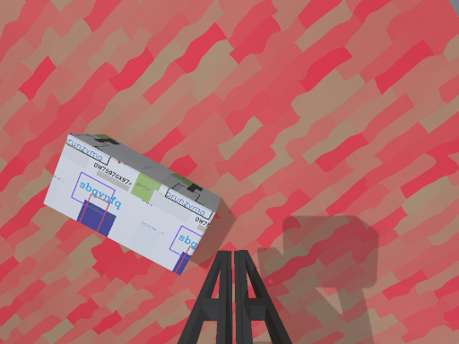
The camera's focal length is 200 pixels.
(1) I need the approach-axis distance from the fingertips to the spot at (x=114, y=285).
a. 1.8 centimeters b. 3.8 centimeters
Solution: b. 3.8 centimeters
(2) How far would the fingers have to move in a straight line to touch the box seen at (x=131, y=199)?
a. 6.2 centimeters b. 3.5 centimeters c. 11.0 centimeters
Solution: a. 6.2 centimeters
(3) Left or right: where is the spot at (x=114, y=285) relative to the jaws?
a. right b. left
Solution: b. left
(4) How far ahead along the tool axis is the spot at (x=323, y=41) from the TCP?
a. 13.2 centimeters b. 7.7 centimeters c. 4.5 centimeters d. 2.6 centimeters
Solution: b. 7.7 centimeters
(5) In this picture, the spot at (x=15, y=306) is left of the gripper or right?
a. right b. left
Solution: b. left
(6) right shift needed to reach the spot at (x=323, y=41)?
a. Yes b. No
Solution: a. Yes
